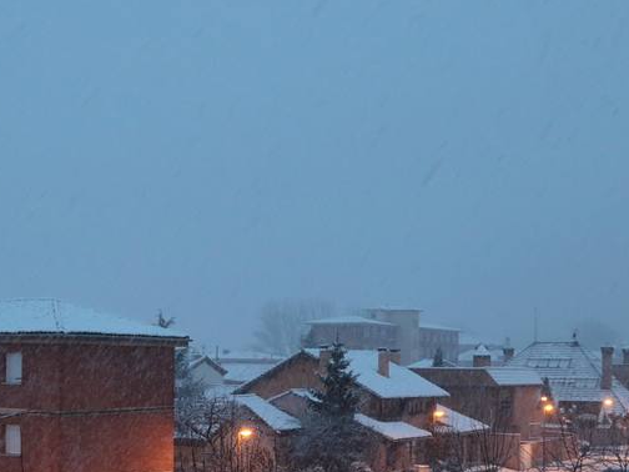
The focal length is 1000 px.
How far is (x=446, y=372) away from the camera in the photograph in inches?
2338

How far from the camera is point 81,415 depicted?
92.0 feet

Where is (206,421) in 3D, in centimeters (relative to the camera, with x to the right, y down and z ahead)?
(-488, 841, 4428)

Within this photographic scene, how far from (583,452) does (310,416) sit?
1357 centimetres

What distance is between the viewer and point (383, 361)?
5123 centimetres

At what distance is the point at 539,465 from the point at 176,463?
24254 mm

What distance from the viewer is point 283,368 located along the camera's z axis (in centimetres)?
5092

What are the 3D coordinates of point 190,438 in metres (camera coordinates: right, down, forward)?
(-5.35, 8.76, 42.10)

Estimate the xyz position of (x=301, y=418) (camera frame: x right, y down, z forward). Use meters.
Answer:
(-0.62, 8.41, 45.13)

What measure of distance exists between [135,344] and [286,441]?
13.9 metres

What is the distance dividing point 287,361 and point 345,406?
7.98m

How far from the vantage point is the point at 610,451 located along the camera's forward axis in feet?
188

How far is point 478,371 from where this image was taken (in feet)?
192

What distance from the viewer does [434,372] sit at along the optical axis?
59.7m

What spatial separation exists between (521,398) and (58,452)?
125ft

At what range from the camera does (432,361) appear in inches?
2661

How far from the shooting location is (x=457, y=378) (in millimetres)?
58863

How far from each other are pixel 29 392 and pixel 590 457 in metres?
34.1
